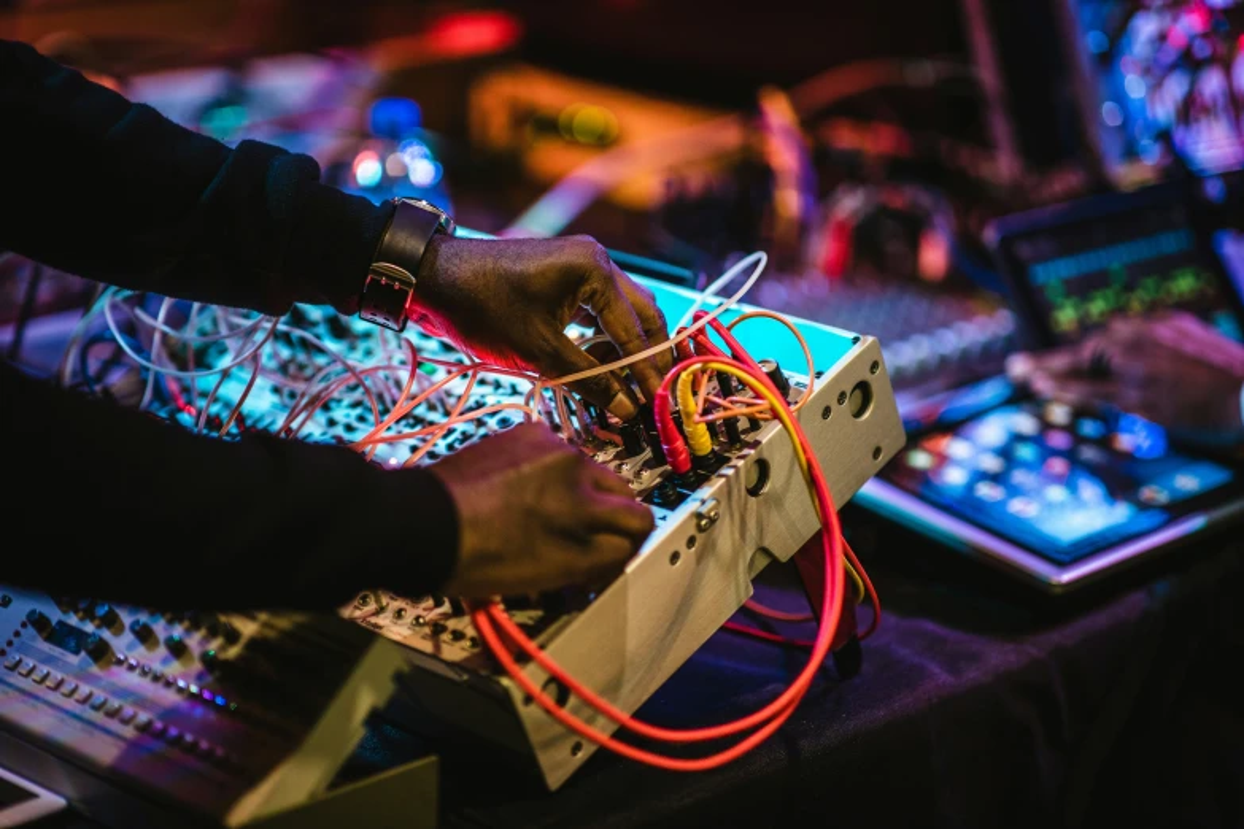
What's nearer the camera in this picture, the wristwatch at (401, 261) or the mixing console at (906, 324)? The wristwatch.
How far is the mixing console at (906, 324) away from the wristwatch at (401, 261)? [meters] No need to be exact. 0.54 m.
